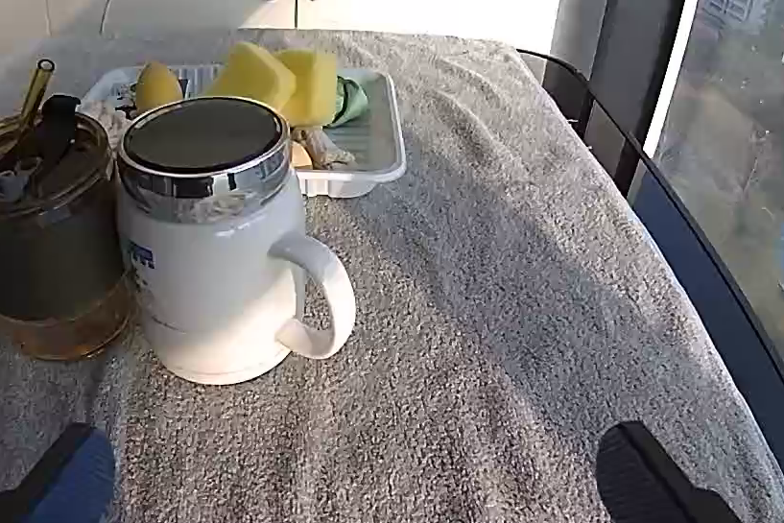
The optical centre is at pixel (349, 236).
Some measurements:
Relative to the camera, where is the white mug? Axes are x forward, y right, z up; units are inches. (9.0, -2.2, 0.8)
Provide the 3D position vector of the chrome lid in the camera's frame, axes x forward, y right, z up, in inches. (8.9, -2.2, 1.6)
